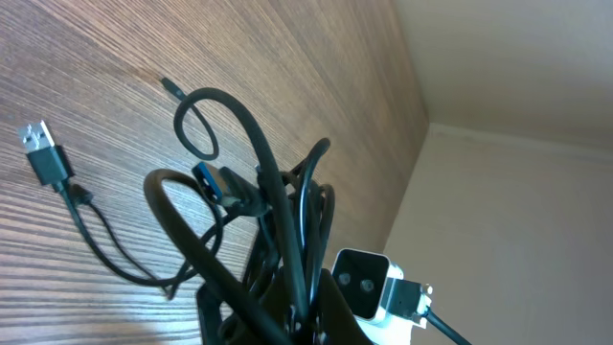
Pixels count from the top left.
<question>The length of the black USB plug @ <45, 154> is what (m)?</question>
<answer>0.050</answer>
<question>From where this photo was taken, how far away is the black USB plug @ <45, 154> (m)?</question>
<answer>0.220</answer>
